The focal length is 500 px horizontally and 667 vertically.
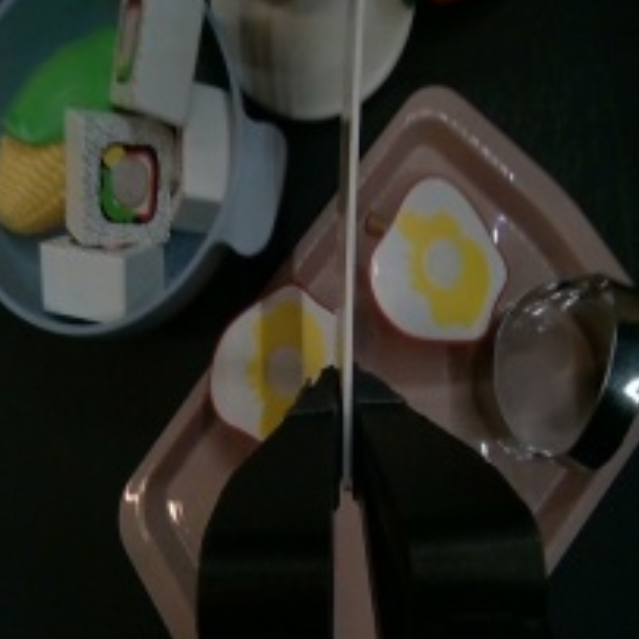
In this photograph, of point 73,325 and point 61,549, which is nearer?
point 73,325

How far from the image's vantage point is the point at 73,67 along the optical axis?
0.215 meters

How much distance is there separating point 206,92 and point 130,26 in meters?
0.034

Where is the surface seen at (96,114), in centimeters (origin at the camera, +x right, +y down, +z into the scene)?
(-9.0, -6.2, 20.0)

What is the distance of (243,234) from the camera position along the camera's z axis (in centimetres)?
19.6

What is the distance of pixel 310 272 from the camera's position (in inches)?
9.57

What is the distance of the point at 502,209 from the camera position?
0.806 feet

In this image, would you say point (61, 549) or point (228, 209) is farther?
point (61, 549)

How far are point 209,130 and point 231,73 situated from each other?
20mm

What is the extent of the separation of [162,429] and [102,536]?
48mm

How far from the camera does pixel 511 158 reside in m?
0.239

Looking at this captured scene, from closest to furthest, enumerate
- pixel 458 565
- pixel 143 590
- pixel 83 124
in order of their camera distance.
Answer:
pixel 458 565 → pixel 83 124 → pixel 143 590

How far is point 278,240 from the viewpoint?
255 mm

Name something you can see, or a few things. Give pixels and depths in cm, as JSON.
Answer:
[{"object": "pink tray", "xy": [212, 473], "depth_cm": 23.7}]

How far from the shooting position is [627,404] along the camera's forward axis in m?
0.160

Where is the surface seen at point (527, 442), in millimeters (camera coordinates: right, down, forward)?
(94, 42, 223)

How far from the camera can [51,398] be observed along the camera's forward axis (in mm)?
248

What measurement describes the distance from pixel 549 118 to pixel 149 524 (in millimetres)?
247
